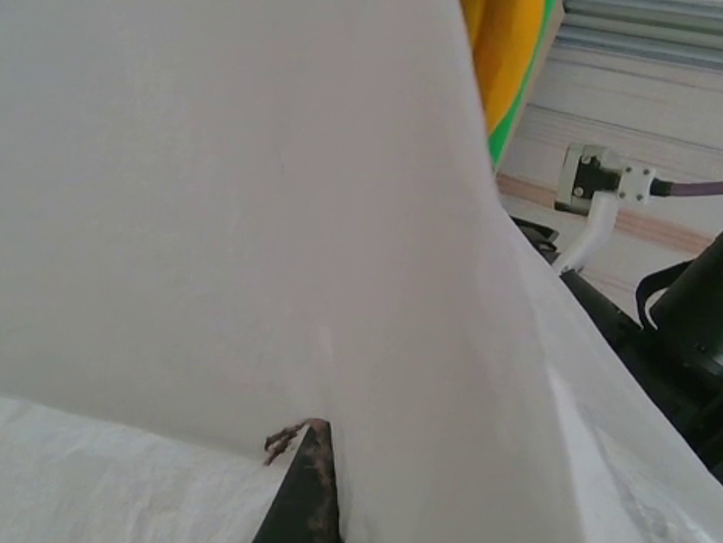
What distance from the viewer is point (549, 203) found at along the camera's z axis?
0.831m

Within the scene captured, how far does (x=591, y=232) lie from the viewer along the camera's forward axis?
13.75 inches

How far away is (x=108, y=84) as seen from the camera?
0.180 metres

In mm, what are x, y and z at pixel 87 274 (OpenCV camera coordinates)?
(-81, 1, 176)

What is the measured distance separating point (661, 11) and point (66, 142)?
817mm

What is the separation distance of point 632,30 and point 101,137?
2.670 ft

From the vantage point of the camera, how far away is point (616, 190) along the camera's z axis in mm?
335

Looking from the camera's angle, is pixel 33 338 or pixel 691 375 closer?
pixel 33 338

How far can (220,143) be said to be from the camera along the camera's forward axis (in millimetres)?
179

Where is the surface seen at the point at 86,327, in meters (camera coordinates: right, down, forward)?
(-0.081, 0.016, 0.174)

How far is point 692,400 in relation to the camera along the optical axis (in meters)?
0.326

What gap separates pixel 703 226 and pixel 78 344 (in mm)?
765

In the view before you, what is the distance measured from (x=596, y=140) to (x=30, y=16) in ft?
2.522

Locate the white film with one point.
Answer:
(148,182)

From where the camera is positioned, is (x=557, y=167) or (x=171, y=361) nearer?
(x=171, y=361)

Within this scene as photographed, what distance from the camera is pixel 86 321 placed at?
0.573 feet

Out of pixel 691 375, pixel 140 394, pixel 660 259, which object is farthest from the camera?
pixel 660 259

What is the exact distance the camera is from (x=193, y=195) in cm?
17.8
